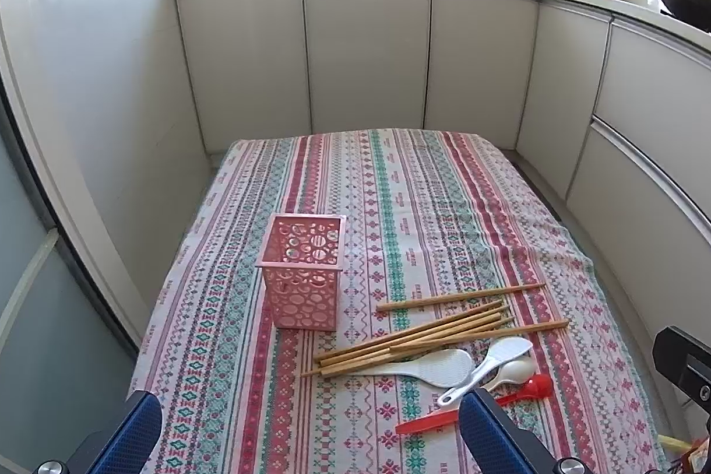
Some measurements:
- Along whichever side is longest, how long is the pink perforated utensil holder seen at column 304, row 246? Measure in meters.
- Approx. 0.120 m.
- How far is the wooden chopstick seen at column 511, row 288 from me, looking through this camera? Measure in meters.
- Approx. 0.410 m.
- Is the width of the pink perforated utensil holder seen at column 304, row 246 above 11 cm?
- No.
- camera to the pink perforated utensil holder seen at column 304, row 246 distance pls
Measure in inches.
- Approx. 15.3 in.
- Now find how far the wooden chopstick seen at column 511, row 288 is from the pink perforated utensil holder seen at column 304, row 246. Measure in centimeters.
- Approx. 26.9 cm.
